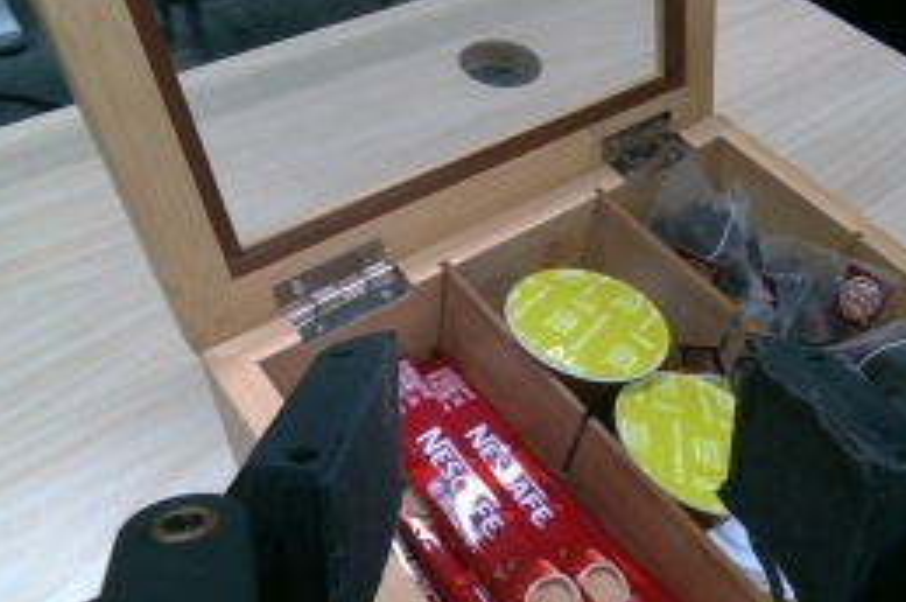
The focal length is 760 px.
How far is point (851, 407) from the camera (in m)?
0.085
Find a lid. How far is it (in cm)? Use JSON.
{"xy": [355, 124], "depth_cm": 23.6}
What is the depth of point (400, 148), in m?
0.245
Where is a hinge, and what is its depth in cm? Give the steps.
Position in the image: (351, 285)
Edges: (288, 315), (389, 267)
Apparent size = √((389 − 288)² + (315 − 267)²) = 112 px
Physical size ≈ 3.5 cm
Distance = focal length × physical size ÷ apparent size = 760 × 3.5 ÷ 112 = 23.8 cm
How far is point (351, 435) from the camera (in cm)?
8.0
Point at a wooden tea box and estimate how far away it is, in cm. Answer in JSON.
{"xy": [351, 194], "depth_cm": 23.8}
